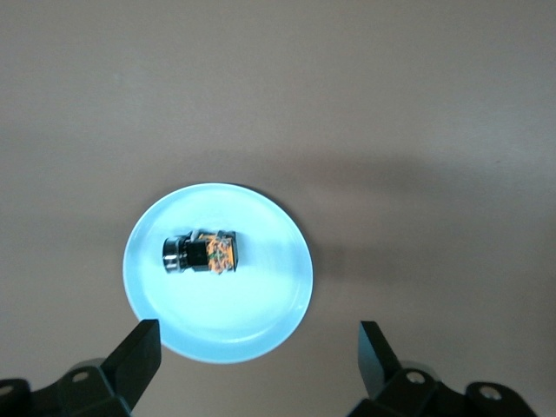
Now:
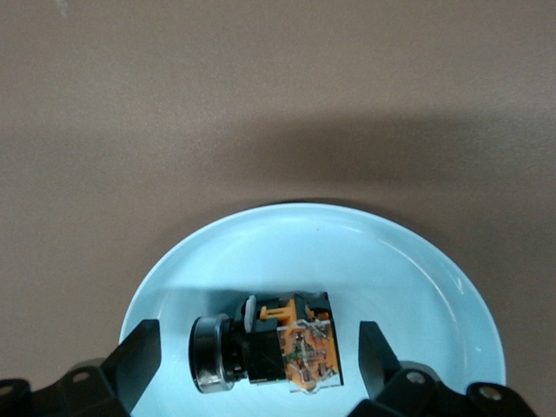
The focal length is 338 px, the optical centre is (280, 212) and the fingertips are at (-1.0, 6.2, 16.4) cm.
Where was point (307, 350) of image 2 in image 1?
[219, 253]
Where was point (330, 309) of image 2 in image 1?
[234, 237]
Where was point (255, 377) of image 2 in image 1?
[193, 264]
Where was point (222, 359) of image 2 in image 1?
[179, 256]
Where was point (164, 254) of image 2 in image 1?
[153, 205]
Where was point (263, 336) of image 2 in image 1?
[198, 244]
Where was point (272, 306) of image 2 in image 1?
[206, 234]
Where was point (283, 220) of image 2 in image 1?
[219, 193]
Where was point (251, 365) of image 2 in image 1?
[192, 258]
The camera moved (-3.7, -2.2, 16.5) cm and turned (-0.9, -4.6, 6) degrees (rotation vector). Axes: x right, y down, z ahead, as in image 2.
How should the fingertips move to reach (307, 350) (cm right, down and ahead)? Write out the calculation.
Same point in image 1: (219, 253)
Lens distortion: small
Corrected for the turn = (219, 253) rotated by (0.9, 4.6, -6) degrees = (251, 252)
Disparity in y = 252 - 350 = -98 px
Pixels from centre = 252 - 212 = 40 px
Depth = (focal length * move down - pixels from centre * move ahead) / disparity = (338 * (-2.2) - 40 * 16.5) / (-98) = (-743.6 - 660) / (-98) = -1403.6 / (-98) = 14.3 cm
Right of the camera = (x - centre x) * depth / focal length = (307 - 280) * 14.3 / 338 = 1.1 cm
Down from the camera = (y - centre y) * depth / focal length = (350 - 212) * 14.3 / 338 = 5.8 cm
From the fingertips = (right, down, depth) - fingertips = (1.1, 5.8, 14.3) - (-1.0, 6.2, 16.4) = (2.1, -0.4, -2.1) cm
Between the fingers? maybe
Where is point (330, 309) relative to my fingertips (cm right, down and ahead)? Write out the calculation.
Same point in image 1: (234, 237)
Lens distortion: small
Corrected for the turn = (234, 237) rotated by (0.9, 4.6, -6) degrees = (264, 235)
Disparity in y = 235 - 309 = -74 px
Pixels from centre = 235 - 212 = 23 px
Depth = (focal length * move down - pixels from centre * move ahead) / disparity = (338 * (-2.2) - 23 * 16.5) / (-74) = (-743.6 - 379.5) / (-74) = -1123.1 / (-74) = 15.2 cm
Right of the camera = (x - centre x) * depth / focal length = (330 - 280) * 15.2 / 338 = 2.2 cm
Down from the camera = (y - centre y) * depth / focal length = (309 - 212) * 15.2 / 338 = 4.4 cm
From the fingertips = (right, down, depth) - fingertips = (2.2, 4.4, 15.2) - (-1.0, 6.2, 16.4) = (3.2, -1.8, -1.2) cm
Between the fingers? no
